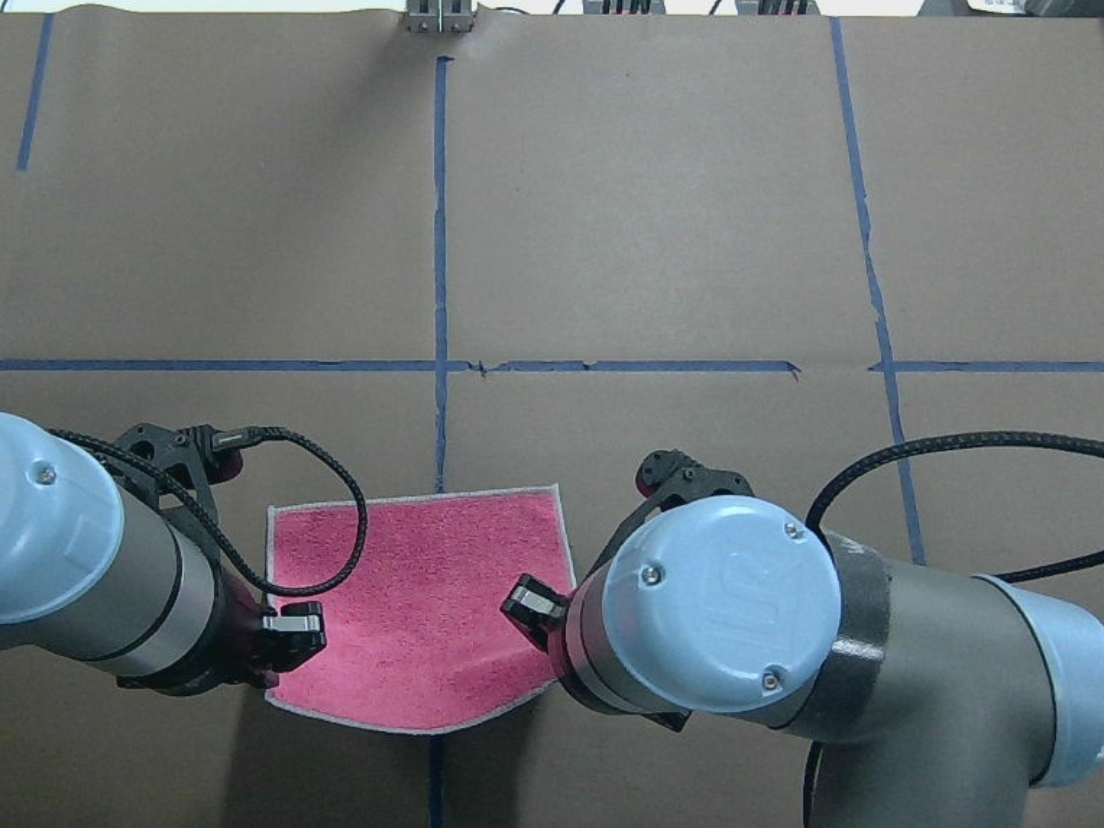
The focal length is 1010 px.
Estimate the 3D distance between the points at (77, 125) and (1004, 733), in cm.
94.5
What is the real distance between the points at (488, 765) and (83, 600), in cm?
45.6
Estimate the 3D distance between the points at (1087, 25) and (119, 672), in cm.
112.7
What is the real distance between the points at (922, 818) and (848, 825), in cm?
2.7
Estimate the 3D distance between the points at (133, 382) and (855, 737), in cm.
69.3
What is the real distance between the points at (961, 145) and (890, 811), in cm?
82.9
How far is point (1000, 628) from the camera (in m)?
0.38
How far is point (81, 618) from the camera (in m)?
0.40
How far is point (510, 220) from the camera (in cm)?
95.4
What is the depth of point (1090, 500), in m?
0.86
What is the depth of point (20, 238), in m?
0.94
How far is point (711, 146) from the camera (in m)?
0.98
